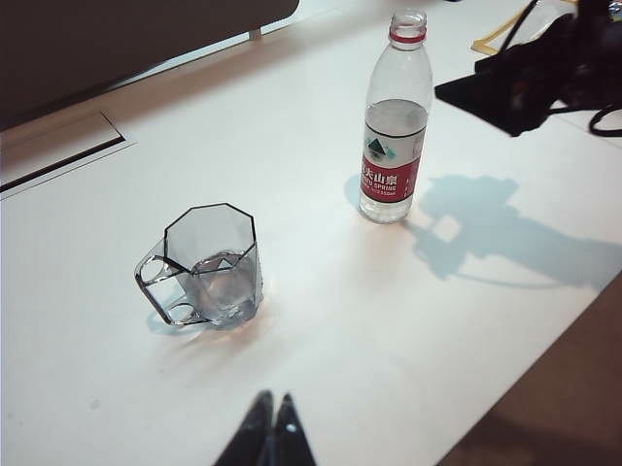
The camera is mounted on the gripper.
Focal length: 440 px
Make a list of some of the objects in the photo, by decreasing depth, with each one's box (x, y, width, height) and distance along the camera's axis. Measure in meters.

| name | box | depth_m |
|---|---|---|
| dark desk divider panel | [0, 0, 298, 130] | 0.622 |
| clear glass mug | [135, 203, 127, 126] | 0.451 |
| clear plastic water bottle | [360, 9, 72, 214] | 0.407 |

